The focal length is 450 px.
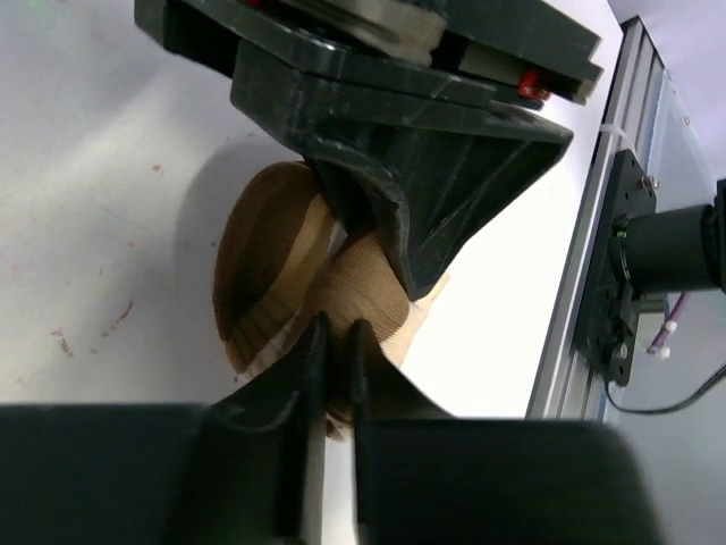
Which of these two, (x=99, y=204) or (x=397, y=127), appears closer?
(x=397, y=127)

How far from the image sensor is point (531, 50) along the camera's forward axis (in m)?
0.090

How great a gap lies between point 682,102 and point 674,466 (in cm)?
40.8

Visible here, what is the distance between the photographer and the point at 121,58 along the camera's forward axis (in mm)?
147

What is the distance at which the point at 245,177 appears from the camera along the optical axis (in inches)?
6.68

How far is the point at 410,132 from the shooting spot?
97mm

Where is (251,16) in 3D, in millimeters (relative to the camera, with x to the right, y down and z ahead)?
(-17, -40, 69)

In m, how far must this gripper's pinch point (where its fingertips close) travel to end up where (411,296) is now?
0.028

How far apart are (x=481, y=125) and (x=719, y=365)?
0.571 meters

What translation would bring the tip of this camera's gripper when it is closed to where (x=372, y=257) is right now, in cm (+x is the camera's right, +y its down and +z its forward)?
(1.0, -2.4, 0.2)

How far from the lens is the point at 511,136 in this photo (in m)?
0.110

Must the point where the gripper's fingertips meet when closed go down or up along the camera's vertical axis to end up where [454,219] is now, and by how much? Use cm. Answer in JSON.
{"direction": "up", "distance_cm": 3.6}

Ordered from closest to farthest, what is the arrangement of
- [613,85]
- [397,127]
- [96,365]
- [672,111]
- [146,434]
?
1. [146,434]
2. [397,127]
3. [96,365]
4. [613,85]
5. [672,111]

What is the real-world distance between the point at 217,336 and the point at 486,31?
4.93 inches

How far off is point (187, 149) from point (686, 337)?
0.501 m

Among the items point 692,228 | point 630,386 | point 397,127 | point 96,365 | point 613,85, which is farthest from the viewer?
point 613,85

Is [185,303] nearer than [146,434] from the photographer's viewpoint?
No

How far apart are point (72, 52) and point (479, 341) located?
0.216 metres

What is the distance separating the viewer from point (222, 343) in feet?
0.515

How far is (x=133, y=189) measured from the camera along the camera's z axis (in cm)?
14.5

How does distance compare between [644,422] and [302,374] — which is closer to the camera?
[302,374]

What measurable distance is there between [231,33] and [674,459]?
1.551 feet

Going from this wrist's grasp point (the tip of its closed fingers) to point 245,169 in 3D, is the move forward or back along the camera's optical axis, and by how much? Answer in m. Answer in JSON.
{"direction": "forward", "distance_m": 0.021}

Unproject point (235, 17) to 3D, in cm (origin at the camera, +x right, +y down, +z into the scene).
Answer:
(-2.1, -4.2, 7.2)

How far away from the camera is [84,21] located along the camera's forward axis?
141mm

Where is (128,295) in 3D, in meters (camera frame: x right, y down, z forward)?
(-0.074, 0.006, 0.140)

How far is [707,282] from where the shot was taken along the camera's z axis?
299 mm
